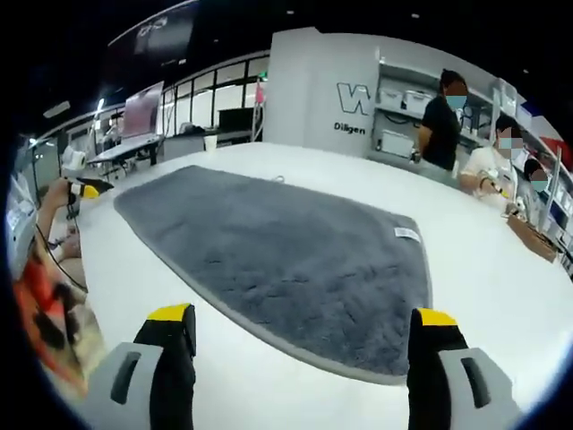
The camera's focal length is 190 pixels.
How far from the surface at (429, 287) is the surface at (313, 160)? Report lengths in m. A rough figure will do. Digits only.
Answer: 0.69
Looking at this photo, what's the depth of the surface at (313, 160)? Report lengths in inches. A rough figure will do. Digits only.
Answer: 31
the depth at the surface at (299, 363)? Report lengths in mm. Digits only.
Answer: 122
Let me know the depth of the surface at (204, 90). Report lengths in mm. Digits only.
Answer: 3559
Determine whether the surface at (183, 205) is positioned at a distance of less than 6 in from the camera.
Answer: no
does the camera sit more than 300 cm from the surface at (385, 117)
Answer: no
